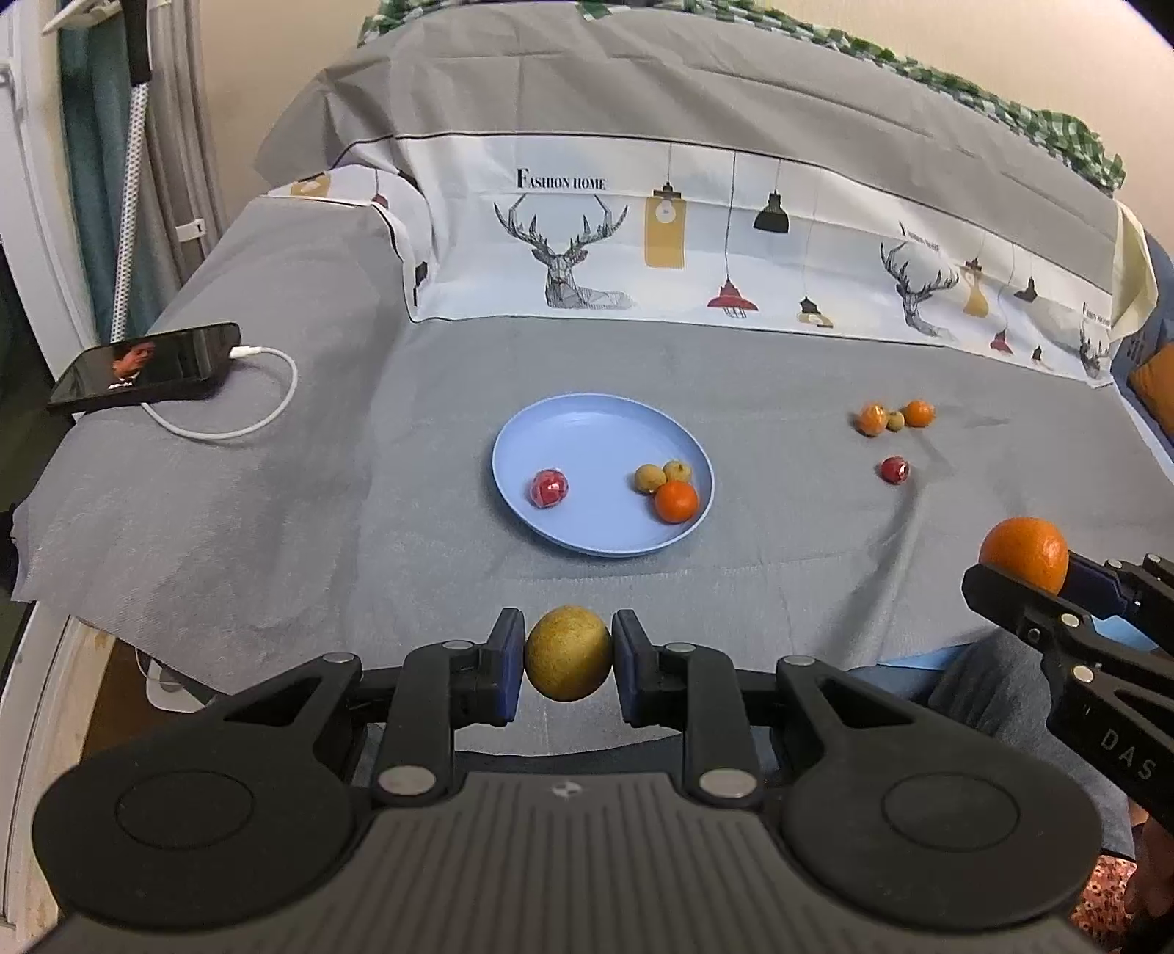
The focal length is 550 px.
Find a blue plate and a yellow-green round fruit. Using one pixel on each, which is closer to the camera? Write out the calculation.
Blue plate: pixel (596, 439), depth ~ 54.1 cm
Yellow-green round fruit: pixel (569, 643), depth ~ 12.7 cm
Compare the depths: 12.7 < 54.1
Closer to the camera: yellow-green round fruit
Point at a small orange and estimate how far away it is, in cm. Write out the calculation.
Location: (674, 501)
Opposite edges: (660, 517), (691, 486)
Span in pixels = sqrt((691 - 660)**2 + (517 - 486)**2) = 44 px
Real span ~ 3.9 cm
Distance from the camera = focal length * real span / span in pixels = 550 * 3.9 / 44 = 48.8 cm
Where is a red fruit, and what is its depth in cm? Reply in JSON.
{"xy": [548, 488], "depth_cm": 46.7}
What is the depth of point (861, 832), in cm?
4.6
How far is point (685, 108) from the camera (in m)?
0.640
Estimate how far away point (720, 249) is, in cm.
77.4
